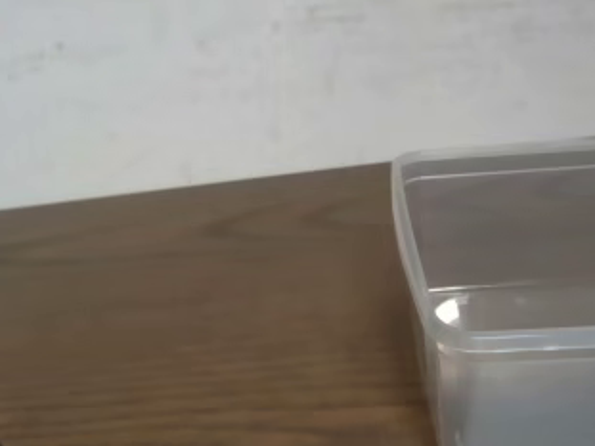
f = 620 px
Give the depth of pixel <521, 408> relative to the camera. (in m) about 0.241 metres
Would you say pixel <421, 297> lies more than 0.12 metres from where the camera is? yes
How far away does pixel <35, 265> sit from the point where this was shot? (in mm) about 518 millimetres
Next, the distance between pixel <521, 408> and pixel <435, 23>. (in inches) about 16.1 inches
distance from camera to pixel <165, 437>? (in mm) about 332 millimetres
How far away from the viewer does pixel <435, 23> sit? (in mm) about 563 millimetres
